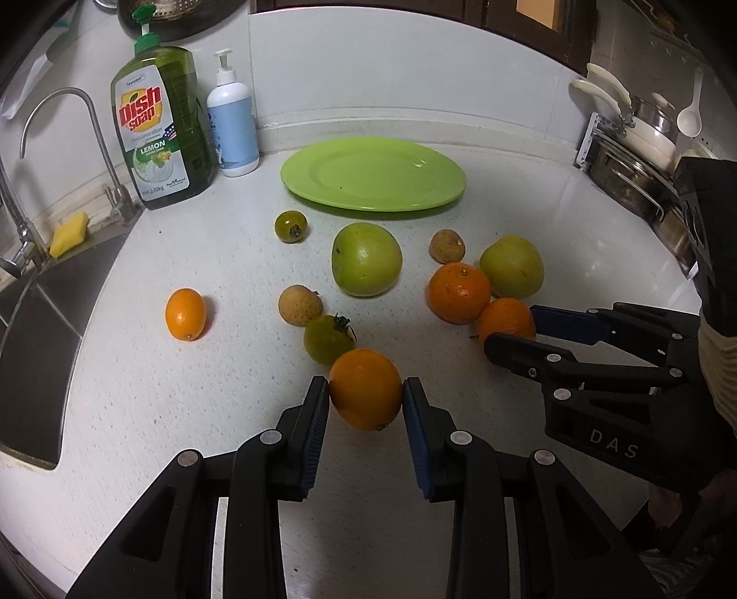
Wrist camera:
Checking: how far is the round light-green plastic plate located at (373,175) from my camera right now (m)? Approx. 0.32 metres.
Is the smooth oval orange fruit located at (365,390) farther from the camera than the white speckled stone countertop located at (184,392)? No.
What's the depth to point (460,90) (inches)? Approx. 14 inches.
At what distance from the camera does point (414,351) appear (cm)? Approx. 17 centimetres.
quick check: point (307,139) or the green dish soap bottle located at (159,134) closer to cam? The green dish soap bottle located at (159,134).
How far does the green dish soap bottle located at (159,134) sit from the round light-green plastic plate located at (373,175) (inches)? Approx. 11 inches.
